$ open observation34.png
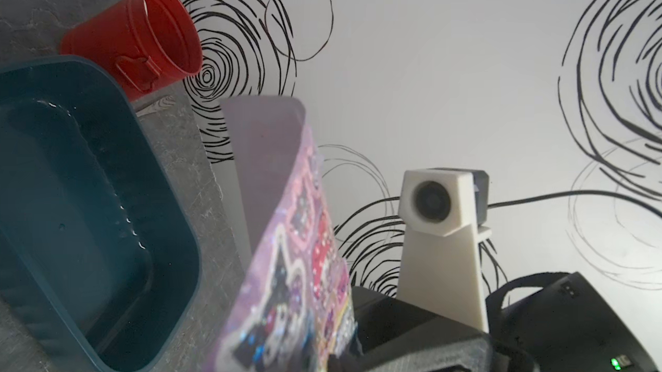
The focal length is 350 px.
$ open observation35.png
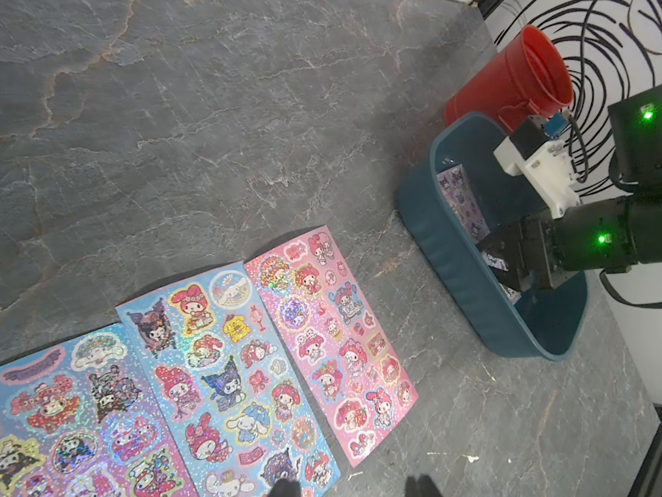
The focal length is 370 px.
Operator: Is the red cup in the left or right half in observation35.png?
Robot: right
